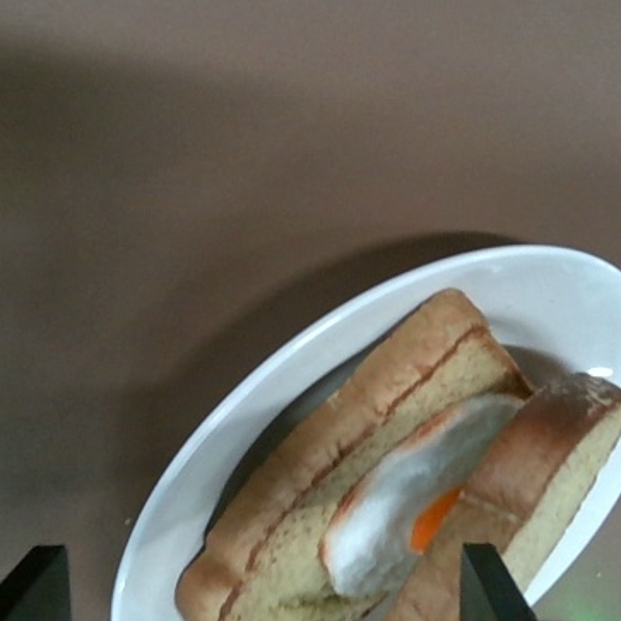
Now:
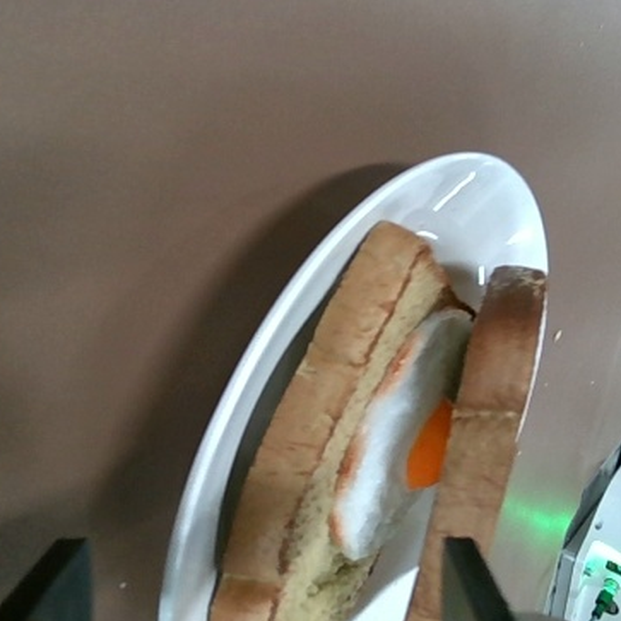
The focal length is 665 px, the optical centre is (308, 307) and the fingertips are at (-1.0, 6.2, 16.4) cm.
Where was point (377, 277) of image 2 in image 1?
[424, 339]
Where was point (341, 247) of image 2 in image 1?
[392, 300]
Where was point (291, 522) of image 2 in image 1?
[271, 529]
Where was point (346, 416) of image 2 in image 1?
[357, 456]
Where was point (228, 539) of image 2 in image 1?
[217, 520]
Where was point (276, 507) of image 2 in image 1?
[264, 510]
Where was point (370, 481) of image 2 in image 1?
[367, 526]
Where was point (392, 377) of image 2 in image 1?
[419, 437]
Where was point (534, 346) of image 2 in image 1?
[566, 463]
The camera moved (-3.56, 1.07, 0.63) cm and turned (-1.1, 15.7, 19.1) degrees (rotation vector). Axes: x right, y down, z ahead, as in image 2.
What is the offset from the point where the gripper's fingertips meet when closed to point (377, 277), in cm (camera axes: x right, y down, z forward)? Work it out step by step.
In image 1: (424, 339)
Lens distortion: small
Corrected for the turn = (424, 339) rotated by (1.1, -15.7, -19.1) degrees = (246, 317)
Disparity in x = 246 - 377 = -131 px
Pixels from centre = 246 - 308 = -62 px
Depth = (focal length · move right - pixels from centre · move ahead) / disparity = (665 · (-3.56) - (-62) · 0.63) / (-131) = (-2367.4 - (-39.06)) / (-131) = -2328.34 / (-131) = 17.8 cm
Right of the camera = (x - centre x) · depth / focal length = (377 - 308) · 17.8 / 665 = 1.8 cm
Down from the camera = (y - centre y) · depth / focal length = (277 - 307) · 17.8 / 665 = -0.8 cm
From the fingertips = (right, down, depth) - fingertips = (1.8, -0.8, 17.8) - (-1.0, 6.2, 16.4) = (2.8, -7.0, 1.4) cm
Would closing now pinch that exact spot? no
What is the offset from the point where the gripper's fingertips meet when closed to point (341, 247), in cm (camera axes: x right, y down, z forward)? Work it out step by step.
In image 1: (392, 300)
Lens distortion: small
Corrected for the turn = (392, 300) rotated by (1.1, -15.7, -19.1) degrees = (203, 290)
Disparity in x = 203 - 341 = -138 px
Pixels from centre = 203 - 308 = -105 px
Depth = (focal length · move right - pixels from centre · move ahead) / disparity = (665 · (-3.56) - (-105) · 0.63) / (-138) = (-2367.4 - (-66.15)) / (-138) = -2301.25 / (-138) = 16.7 cm
Right of the camera = (x - centre x) · depth / focal length = (341 - 308) · 16.7 / 665 = 0.8 cm
Down from the camera = (y - centre y) · depth / focal length = (247 - 307) · 16.7 / 665 = -1.5 cm
From the fingertips = (right, down, depth) - fingertips = (0.8, -1.5, 16.7) - (-1.0, 6.2, 16.4) = (1.8, -7.7, 0.3) cm
Would closing now pinch that exact spot? no
